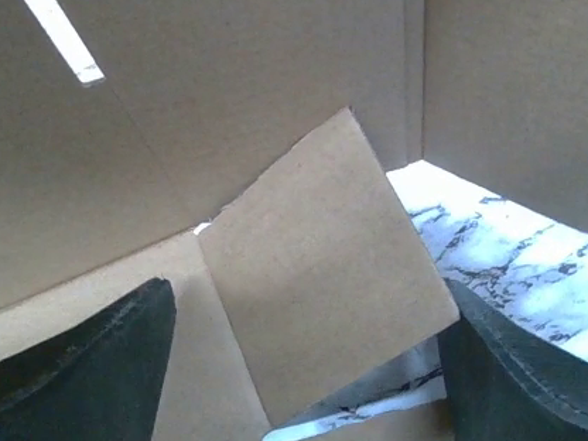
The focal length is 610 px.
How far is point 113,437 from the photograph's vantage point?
0.357 ft

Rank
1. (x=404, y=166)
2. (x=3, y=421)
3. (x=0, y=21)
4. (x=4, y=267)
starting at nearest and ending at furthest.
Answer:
(x=3, y=421) → (x=0, y=21) → (x=4, y=267) → (x=404, y=166)

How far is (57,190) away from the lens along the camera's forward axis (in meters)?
0.13

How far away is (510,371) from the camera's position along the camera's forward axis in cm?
8.8

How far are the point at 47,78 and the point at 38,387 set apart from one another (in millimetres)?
52

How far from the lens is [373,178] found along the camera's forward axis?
0.425ft

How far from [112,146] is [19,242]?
0.04 meters

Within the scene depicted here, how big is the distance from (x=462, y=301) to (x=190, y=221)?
75 mm

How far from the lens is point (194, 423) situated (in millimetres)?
151

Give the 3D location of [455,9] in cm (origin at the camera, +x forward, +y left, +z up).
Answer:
(11.6, -3.1, 4.1)

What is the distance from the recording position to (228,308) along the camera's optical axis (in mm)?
160

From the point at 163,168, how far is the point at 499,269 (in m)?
0.09

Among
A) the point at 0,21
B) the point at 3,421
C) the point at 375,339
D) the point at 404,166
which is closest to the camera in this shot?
the point at 3,421

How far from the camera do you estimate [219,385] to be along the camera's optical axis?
0.15 meters

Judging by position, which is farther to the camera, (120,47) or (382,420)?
(382,420)

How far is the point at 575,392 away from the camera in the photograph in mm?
78

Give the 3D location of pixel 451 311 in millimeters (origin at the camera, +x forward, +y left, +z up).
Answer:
(117, -31, -18)

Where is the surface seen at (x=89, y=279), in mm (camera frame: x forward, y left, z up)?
(168, 55, -16)

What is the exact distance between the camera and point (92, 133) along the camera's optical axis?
121mm

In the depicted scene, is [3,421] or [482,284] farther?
[482,284]

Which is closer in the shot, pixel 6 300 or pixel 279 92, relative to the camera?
pixel 279 92

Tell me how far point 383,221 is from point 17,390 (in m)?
0.07

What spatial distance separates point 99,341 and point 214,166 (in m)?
0.05
